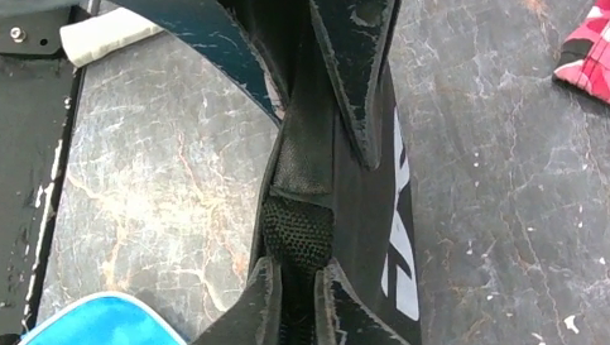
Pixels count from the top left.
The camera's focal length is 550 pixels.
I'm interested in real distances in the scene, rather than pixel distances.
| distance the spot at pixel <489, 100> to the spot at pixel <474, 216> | 9 centimeters. |
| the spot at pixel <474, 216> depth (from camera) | 36 centimeters. |
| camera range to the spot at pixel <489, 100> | 39 centimeters. |
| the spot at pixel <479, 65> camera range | 40 centimeters. |
